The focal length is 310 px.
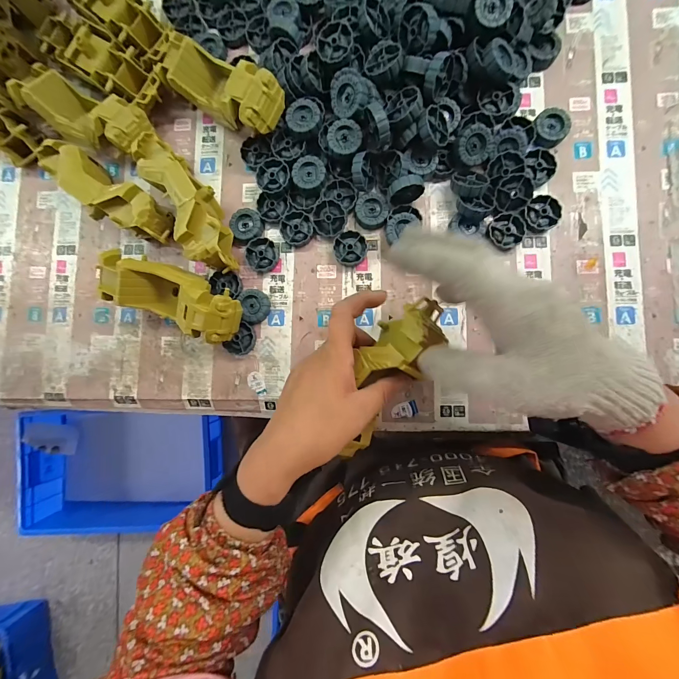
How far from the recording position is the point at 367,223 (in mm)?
356

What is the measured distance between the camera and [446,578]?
0.21m

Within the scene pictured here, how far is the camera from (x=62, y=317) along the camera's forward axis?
407 millimetres

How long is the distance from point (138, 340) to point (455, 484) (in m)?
0.39

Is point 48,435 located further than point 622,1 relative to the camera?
Yes

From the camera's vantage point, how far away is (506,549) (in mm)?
212

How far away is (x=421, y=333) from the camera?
250 millimetres

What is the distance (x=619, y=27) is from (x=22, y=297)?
798 mm

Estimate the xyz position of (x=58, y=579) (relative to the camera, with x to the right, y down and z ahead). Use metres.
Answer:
(-1.054, 0.899, 1.177)

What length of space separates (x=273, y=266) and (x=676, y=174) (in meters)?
0.46

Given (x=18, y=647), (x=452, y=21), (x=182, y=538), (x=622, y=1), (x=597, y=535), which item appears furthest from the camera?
(x=18, y=647)

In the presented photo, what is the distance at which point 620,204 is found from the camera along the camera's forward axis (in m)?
0.35

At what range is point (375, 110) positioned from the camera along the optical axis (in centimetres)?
31.2

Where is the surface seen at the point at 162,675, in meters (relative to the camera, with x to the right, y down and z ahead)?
(-0.127, 0.241, 0.225)

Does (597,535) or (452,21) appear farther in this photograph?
(452,21)

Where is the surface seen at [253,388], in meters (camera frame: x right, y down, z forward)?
(-0.101, 0.058, 0.370)

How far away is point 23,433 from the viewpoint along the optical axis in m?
1.03

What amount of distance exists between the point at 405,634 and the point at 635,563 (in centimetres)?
14.2

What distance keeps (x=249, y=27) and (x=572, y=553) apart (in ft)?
1.99

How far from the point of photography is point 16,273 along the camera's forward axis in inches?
16.45

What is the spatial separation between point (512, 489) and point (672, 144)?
1.373 ft

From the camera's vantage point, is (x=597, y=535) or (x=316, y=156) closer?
(x=597, y=535)

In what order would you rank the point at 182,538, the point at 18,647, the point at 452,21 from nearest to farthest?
the point at 182,538, the point at 452,21, the point at 18,647
